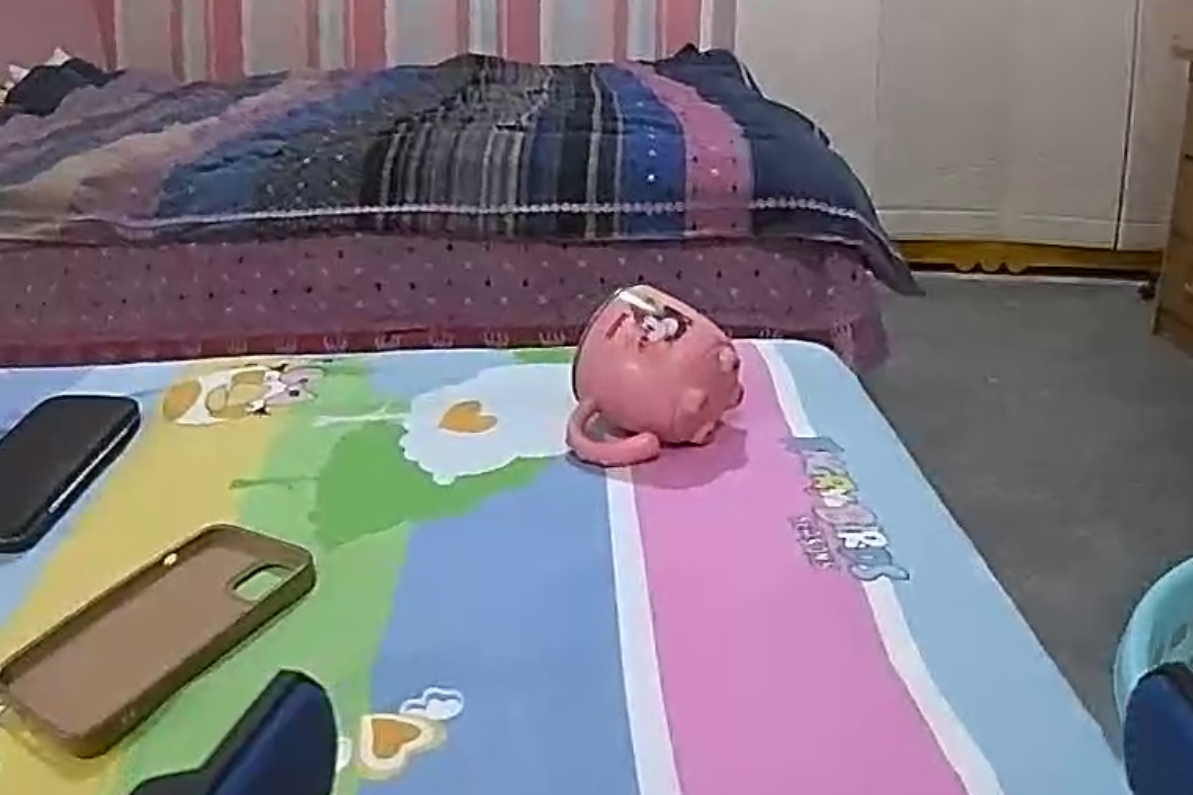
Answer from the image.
Would it be wrong to say the olive-brown phone case near column 90, row 679 is in the right half of the picture? Format: JSON
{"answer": "yes"}
Poking the olive-brown phone case near column 90, row 679 so it moves toward the image's vertical centre line: right or left side? Format: JSON
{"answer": "left"}
